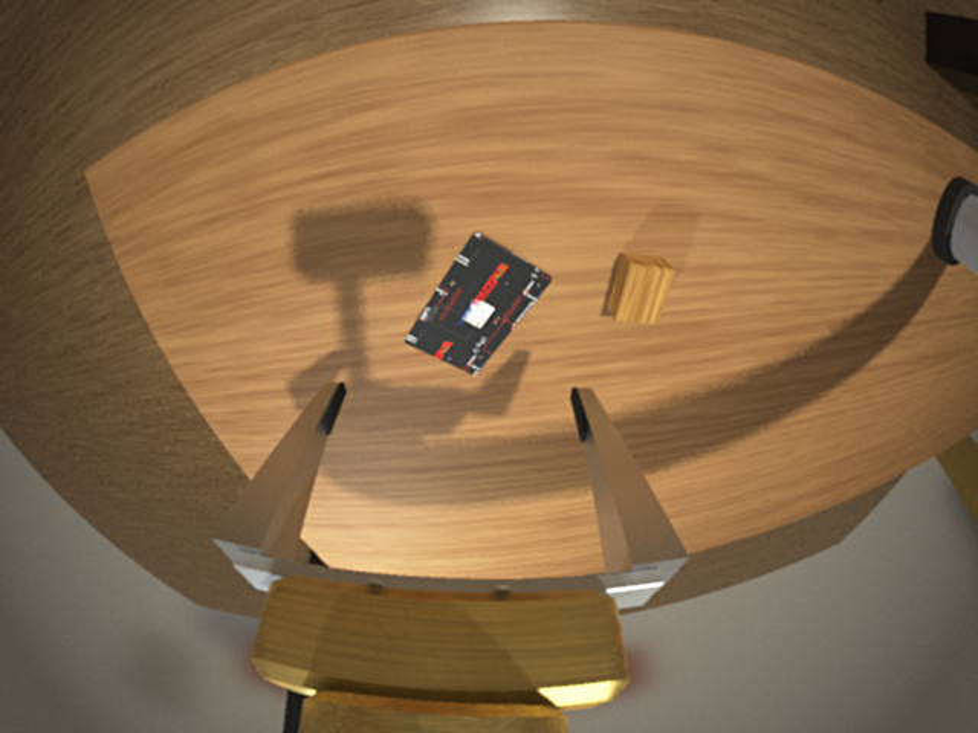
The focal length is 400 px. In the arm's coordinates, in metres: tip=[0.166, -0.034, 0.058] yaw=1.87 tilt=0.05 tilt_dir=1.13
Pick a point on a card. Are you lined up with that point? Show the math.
Card: pixel (477, 304)
Going straight down, the gripper lands at: (459, 309)
Error right in the image ≈ 0.011 m
Error up in the image ≈ 0.004 m
Image right, in the arm's axes = (cos(yaw), sin(yaw)) = (cos(1.87), sin(1.87)) = (-0.295, 0.956)
Image up, in the arm's axes = (-sin(yaw), cos(yaw)) = (-0.956, -0.295)
Move = error right × image right + error up × image up = 0.011 × (-0.295, 0.956) + 0.004 × (-0.956, -0.295) = (-0.007, 0.009) m
Target = tip + move = (0.166, -0.034) + (-0.007, 0.009) = (0.159, -0.025) m
Distance to move = √((-0.007)² + 0.009²) = 0.011 m
Lined up (within 0.02 m)? 0.011 < 0.02, so yes
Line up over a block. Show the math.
Block: pixel (641, 289)
Going straight down, the gripper lands at: (459, 309)
Error right in the image ≈ 0.101 m
Error up in the image ≈ 0.026 m
Image right, in the arm's axes = (cos(yaw), sin(yaw)) = (cos(1.87), sin(1.87)) = (-0.295, 0.956)
Image up, in the arm's axes = (-sin(yaw), cos(yaw)) = (-0.956, -0.295)
Move = error right × image right + error up × image up = 0.101 × (-0.295, 0.956) + 0.026 × (-0.956, -0.295) = (-0.055, 0.089) m
Target = tip + move = (0.166, -0.034) + (-0.055, 0.089) = (0.111, 0.055) m
Distance to move = √((-0.055)² + 0.089²) = 0.105 m
Lined up already (within 0.02 m)? 0.105 ≥ 0.02, so no
